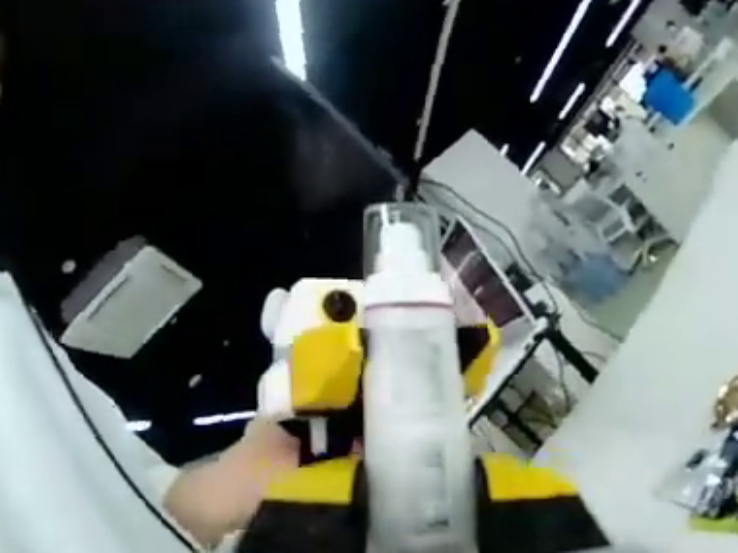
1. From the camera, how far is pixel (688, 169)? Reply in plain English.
Approximately 2.00m.
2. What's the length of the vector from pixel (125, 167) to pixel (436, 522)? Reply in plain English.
The distance is about 2.67m.
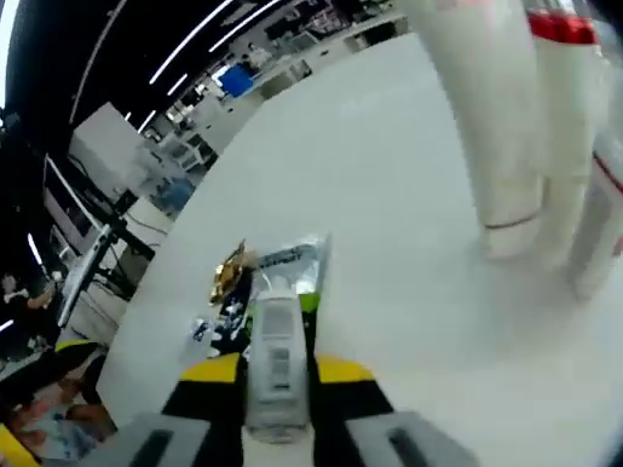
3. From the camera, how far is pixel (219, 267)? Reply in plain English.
Approximately 0.30m.
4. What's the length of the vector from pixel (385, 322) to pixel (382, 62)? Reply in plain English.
The distance is about 0.63m.
